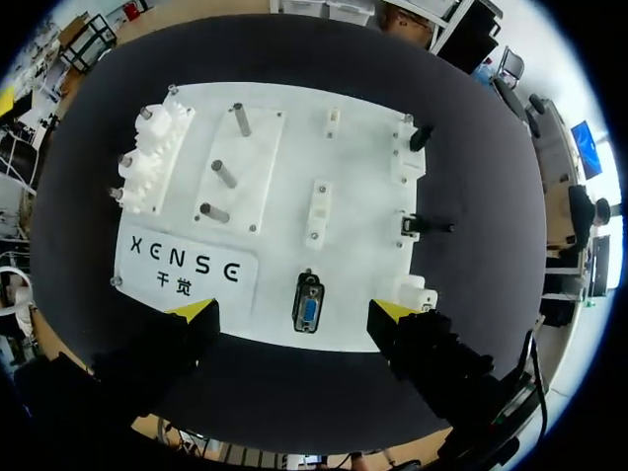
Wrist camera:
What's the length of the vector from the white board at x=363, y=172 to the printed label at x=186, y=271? 18.1 cm
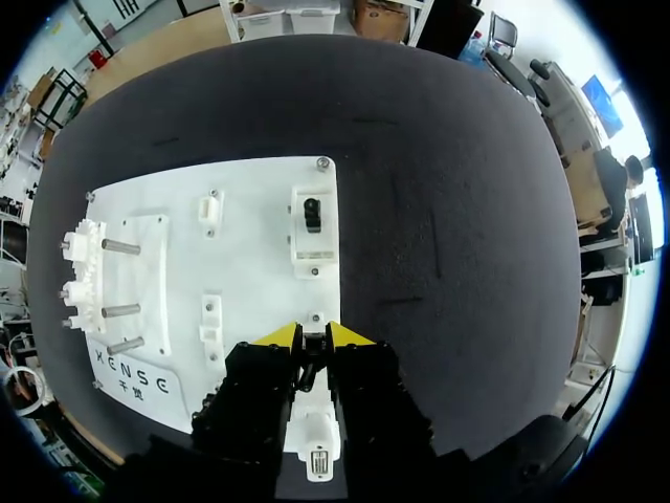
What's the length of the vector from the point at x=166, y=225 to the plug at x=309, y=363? 15.3 cm
